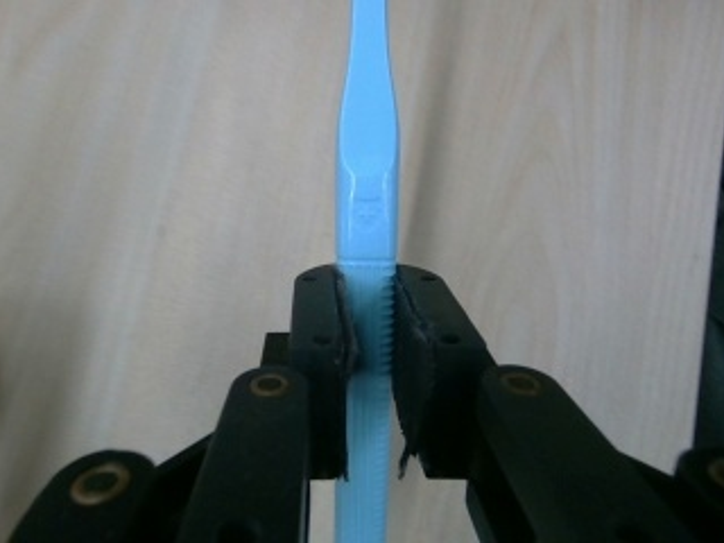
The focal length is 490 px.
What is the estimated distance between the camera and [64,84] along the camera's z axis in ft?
0.577

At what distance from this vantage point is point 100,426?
0.160m

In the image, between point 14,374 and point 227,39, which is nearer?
point 14,374

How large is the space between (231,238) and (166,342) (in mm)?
43

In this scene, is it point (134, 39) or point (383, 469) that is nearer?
point (383, 469)

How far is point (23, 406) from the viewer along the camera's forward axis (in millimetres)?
159

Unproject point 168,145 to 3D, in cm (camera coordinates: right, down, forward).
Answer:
(-7.1, -4.6, 17.5)

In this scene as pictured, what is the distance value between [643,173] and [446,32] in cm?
8.8

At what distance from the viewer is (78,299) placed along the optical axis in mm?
165

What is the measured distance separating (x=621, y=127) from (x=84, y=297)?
0.201 m

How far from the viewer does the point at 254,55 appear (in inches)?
7.14

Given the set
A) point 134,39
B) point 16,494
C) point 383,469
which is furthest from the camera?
point 134,39

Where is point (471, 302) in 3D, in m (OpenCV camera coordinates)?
(0.037, 0.011, 0.172)

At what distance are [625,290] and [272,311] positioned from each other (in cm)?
12.2

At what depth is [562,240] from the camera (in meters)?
0.177

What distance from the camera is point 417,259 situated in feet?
0.569

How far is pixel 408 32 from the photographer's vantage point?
186mm

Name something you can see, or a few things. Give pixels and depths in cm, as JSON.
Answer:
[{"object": "slender light-blue plastic toothbrush handle", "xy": [369, 216], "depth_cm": 9.0}, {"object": "pale wooden table", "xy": [130, 170], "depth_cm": 17.3}]
